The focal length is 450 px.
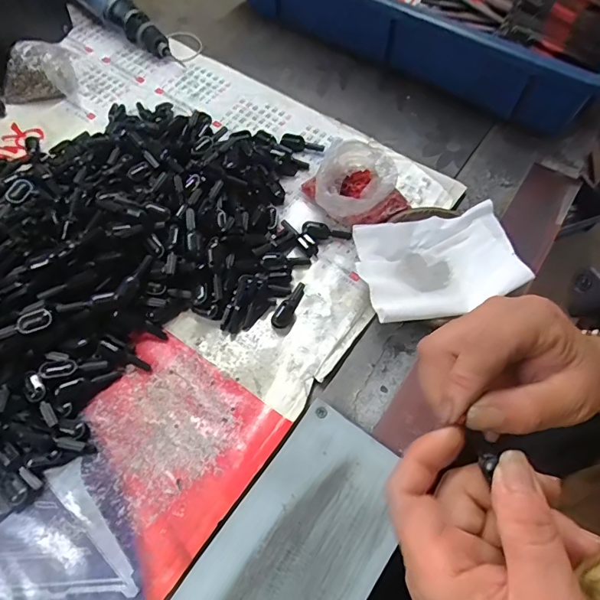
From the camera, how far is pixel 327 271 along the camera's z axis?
0.38 meters

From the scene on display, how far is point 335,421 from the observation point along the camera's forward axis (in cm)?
31.8

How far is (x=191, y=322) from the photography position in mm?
363

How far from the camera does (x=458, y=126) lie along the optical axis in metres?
0.47

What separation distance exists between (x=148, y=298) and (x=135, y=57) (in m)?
0.34

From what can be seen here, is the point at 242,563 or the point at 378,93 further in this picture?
the point at 378,93

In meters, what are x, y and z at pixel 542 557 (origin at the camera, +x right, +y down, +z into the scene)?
(0.094, 0.100, 0.175)

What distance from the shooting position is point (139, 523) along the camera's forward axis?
290mm

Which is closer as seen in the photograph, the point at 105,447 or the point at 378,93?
the point at 105,447

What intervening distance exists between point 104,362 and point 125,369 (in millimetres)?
17

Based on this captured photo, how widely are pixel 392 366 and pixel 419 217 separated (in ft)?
0.44

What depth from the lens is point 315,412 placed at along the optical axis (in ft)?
1.05

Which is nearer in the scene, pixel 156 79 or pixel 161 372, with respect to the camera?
pixel 161 372

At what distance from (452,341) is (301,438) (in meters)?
0.14

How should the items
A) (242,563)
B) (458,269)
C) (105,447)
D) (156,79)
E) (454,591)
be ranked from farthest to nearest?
(156,79)
(458,269)
(105,447)
(242,563)
(454,591)

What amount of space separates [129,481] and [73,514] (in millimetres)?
38

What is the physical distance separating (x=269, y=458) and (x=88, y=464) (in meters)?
0.12

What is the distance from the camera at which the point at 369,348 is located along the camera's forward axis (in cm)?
35.4

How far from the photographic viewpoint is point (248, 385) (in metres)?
0.34

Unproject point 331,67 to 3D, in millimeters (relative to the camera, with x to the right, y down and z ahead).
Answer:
(38, -275, 534)

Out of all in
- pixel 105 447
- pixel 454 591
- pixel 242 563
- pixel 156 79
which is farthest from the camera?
pixel 156 79

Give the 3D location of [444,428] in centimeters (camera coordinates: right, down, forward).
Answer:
(6.7, 6.0, 21.1)

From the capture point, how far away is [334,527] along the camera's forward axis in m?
0.28
